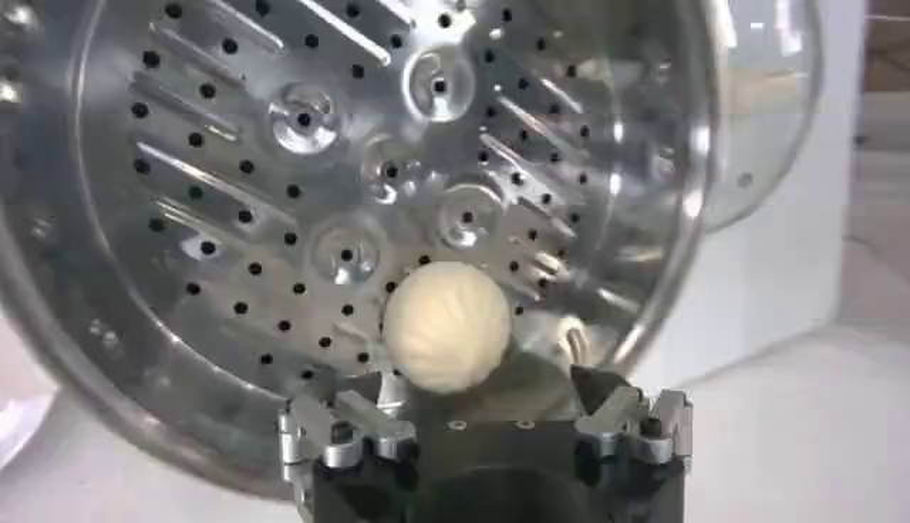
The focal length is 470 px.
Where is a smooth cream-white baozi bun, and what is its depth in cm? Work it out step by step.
Position in the image: (447, 321)
Edge pixels: (447, 263), (447, 392)
Span in pixels = 392 − 263 = 129 px
Real span ≈ 6.9 cm
Depth = focal length × real span ÷ span in pixels = 470 × 6.9 ÷ 129 = 25.1 cm
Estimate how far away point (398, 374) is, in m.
0.269
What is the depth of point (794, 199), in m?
0.548
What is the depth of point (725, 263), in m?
0.538
